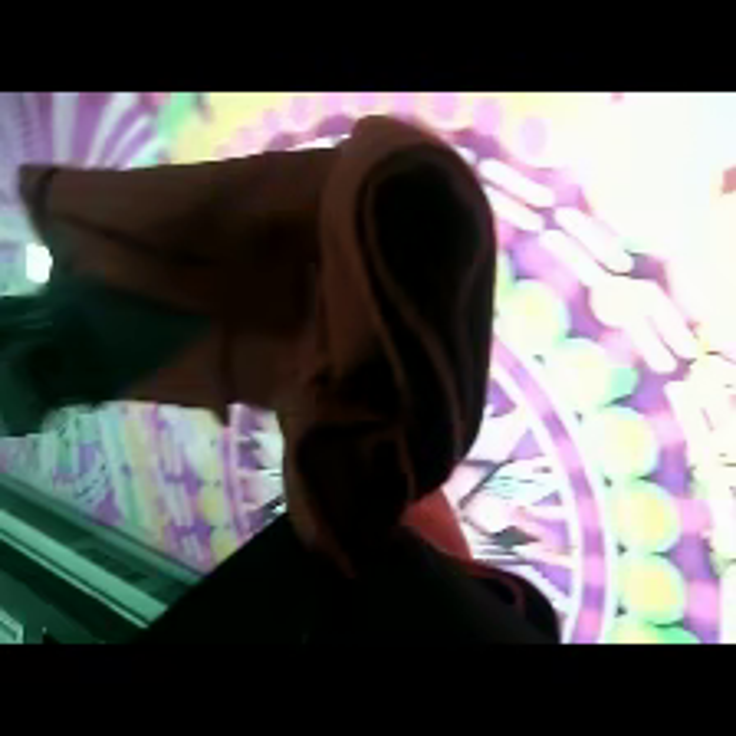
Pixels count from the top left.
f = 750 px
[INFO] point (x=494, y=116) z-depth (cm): 36.4
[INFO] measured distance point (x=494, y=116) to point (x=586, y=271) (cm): 8.8
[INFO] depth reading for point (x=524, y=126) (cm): 35.5
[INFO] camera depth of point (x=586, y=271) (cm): 35.0
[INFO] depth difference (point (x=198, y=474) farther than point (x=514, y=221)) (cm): 22.4
